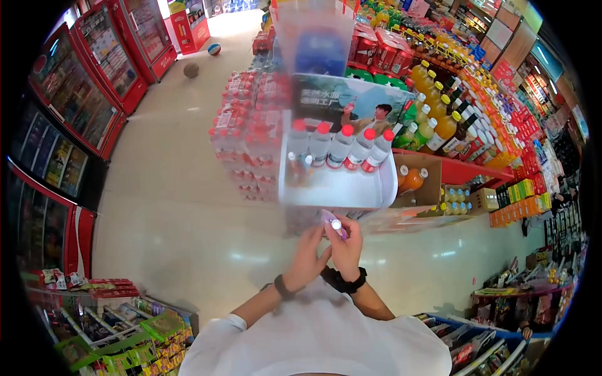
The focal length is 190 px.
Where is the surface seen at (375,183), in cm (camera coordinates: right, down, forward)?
(27.6, -1.6, 67.7)

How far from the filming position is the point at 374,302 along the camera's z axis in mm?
357

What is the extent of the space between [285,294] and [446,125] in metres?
0.78

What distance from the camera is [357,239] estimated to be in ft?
1.31

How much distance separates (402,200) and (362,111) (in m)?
0.57

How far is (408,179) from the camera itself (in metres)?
0.70

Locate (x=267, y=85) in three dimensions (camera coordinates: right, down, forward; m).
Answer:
(-0.171, -0.525, 0.870)

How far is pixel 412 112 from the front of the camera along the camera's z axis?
51.0 centimetres

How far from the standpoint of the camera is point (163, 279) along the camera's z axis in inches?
51.63

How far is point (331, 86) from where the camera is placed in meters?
0.40

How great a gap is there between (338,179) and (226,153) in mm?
538

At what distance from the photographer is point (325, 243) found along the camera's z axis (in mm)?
419

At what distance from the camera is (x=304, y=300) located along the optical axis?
40.0cm

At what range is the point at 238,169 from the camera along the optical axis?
107.6 centimetres

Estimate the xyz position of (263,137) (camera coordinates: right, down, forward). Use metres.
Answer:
(-0.147, -0.197, 0.728)
